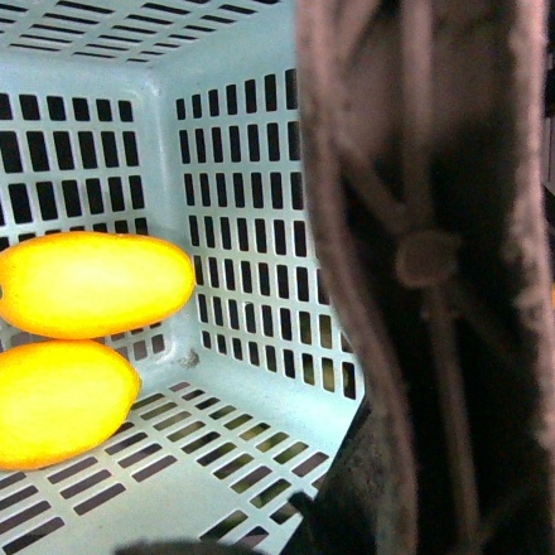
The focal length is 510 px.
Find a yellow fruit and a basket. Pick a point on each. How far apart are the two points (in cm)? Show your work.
Yellow fruit: at (42, 401), depth ≈ 23.7 cm
Basket: at (120, 105), depth ≈ 30.2 cm
Difference across the image ≈ 16.4 cm
Depth difference = 30.2 − 23.7 = 6.5 cm
Total distance = √(difference across the image² + depth difference²) = √(16.4² + 6.5²) = 17.6 cm
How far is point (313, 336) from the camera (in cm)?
29.6
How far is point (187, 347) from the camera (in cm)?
35.7
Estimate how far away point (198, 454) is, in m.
0.278
